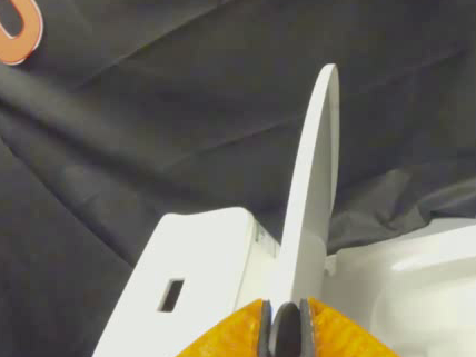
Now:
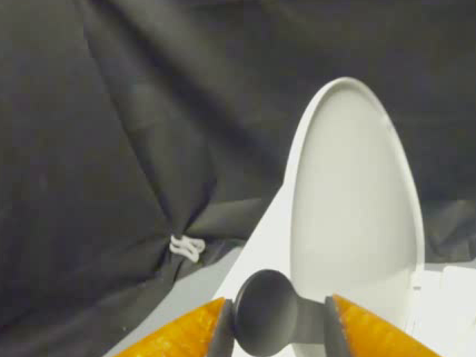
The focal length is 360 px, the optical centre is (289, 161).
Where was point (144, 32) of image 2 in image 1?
[47, 122]
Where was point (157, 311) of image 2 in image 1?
hidden
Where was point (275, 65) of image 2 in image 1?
[156, 113]
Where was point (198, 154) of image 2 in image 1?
[140, 208]
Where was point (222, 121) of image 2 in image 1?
[144, 174]
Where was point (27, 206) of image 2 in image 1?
[20, 294]
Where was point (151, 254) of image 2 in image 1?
hidden
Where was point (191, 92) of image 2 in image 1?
[107, 158]
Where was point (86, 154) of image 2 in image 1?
[48, 237]
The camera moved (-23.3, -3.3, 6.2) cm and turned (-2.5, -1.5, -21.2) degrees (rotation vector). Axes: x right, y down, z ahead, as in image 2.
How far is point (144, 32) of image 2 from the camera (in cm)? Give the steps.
In image 1: (47, 122)
Lens distortion: too large to triangulate
Depth by eye ≈ 92.0 cm
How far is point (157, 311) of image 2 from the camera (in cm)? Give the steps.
In image 1: hidden, so can't triangulate
Depth by eye ≈ 101.4 cm
